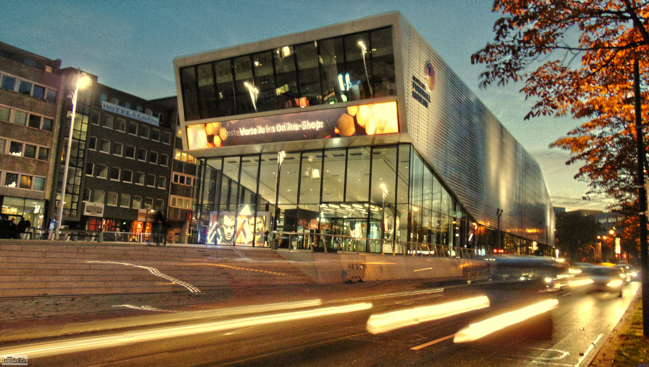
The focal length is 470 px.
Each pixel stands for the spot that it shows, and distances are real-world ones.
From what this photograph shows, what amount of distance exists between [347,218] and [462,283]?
8487mm

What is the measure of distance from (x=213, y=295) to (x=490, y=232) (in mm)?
45340

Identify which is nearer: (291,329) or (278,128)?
(291,329)

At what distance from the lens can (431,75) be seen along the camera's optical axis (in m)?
33.8

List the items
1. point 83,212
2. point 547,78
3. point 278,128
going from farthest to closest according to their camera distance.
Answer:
point 83,212
point 278,128
point 547,78

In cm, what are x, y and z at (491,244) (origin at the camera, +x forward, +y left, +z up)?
(5566, -1990, -721)

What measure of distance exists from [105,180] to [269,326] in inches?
1921

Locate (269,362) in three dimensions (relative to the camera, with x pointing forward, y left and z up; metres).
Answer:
(7.06, 0.83, -2.70)

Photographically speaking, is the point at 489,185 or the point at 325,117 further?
the point at 489,185

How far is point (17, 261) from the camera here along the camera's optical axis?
15.1 metres

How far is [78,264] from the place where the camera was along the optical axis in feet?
53.0

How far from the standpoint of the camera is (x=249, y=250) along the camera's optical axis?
82.0 ft

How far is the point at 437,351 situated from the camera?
27.2 ft

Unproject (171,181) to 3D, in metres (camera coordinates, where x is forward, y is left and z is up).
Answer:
(61.09, 19.98, 0.24)

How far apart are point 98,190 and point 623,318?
5159 cm

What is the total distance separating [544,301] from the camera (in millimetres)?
18484

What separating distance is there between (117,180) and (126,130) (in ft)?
20.3

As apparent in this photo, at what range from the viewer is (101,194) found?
52594 millimetres

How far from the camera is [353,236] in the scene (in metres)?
31.6

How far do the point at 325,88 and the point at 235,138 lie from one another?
842cm

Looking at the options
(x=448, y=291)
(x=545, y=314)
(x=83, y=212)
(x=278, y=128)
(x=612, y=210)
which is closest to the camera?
(x=545, y=314)

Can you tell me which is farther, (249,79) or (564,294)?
(249,79)

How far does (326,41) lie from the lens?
1137 inches
